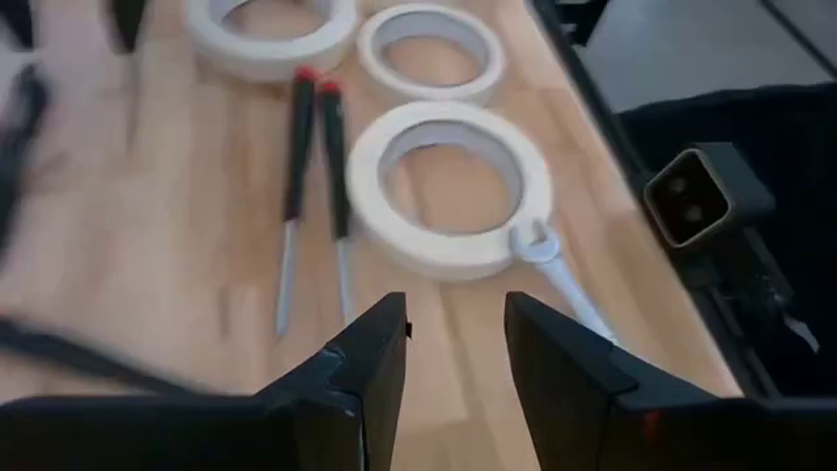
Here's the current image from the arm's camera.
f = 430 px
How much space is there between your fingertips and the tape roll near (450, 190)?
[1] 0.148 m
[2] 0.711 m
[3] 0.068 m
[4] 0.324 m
[1]

